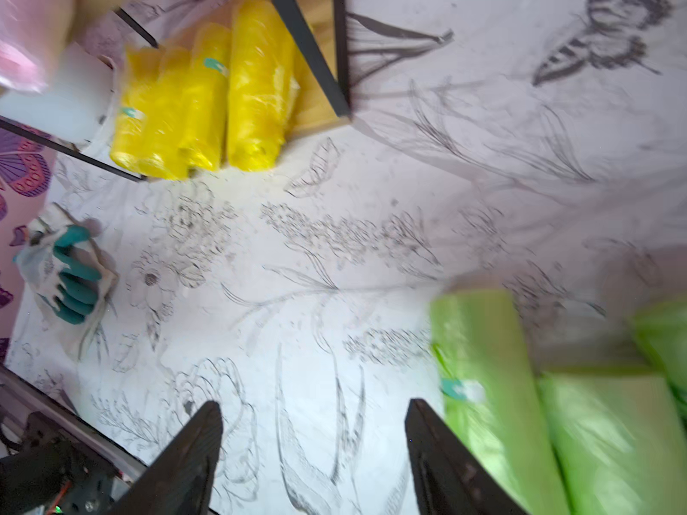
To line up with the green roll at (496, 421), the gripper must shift right.
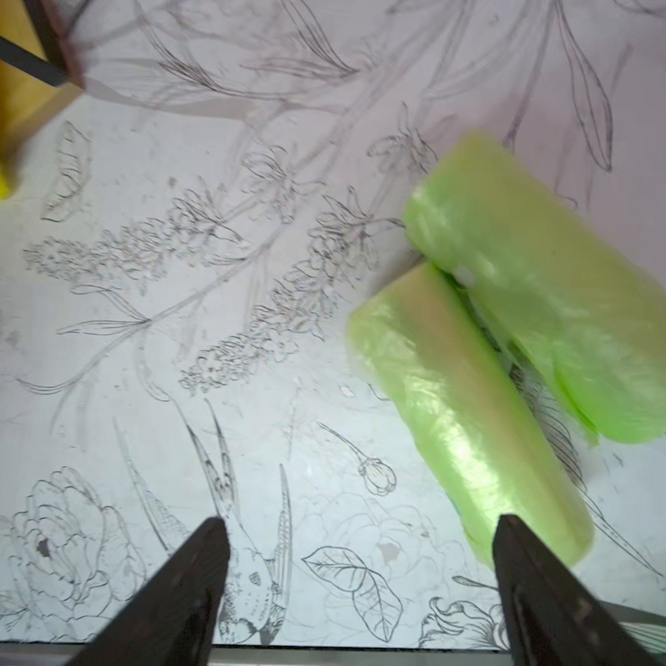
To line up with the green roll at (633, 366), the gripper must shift right.
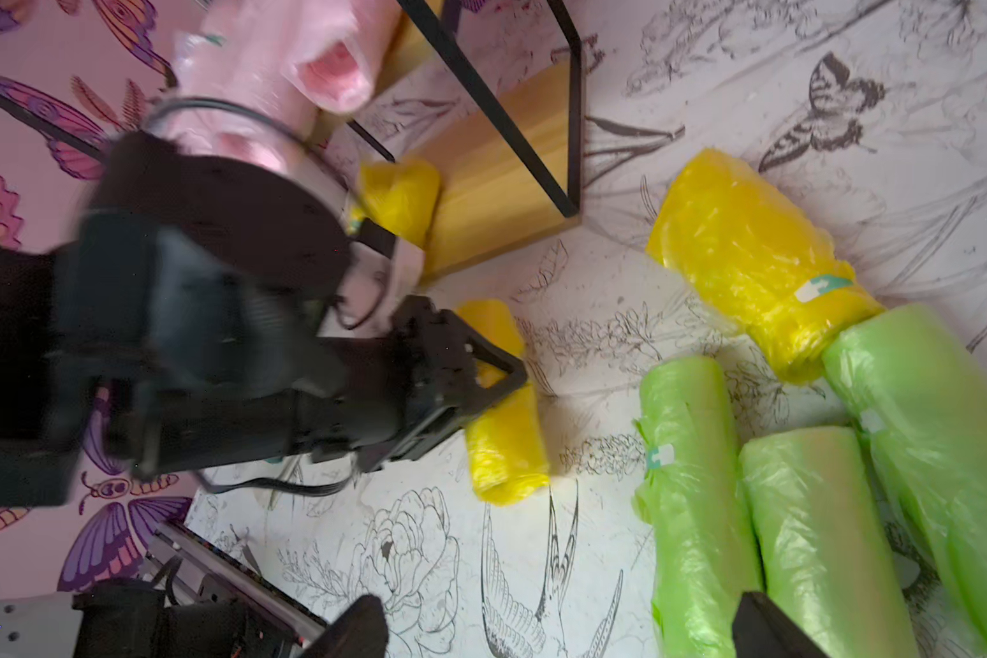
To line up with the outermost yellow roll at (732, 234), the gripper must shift right.
